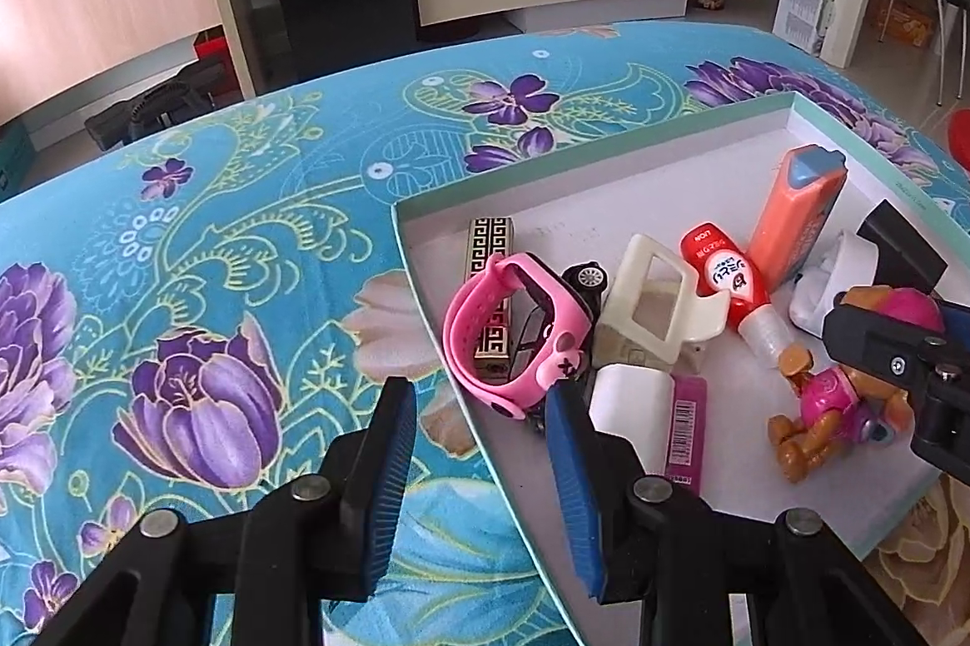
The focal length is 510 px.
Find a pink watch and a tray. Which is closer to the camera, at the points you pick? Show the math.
Pink watch: at (556, 360), depth: about 15.3 cm
Tray: at (574, 206), depth: about 27.0 cm
Compare the depths: 15.3 < 27.0
Closer to the camera: pink watch
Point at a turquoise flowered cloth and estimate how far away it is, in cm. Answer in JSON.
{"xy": [167, 325], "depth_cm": 23.1}
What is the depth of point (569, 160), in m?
0.265
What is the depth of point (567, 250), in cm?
24.9
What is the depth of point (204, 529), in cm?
6.4
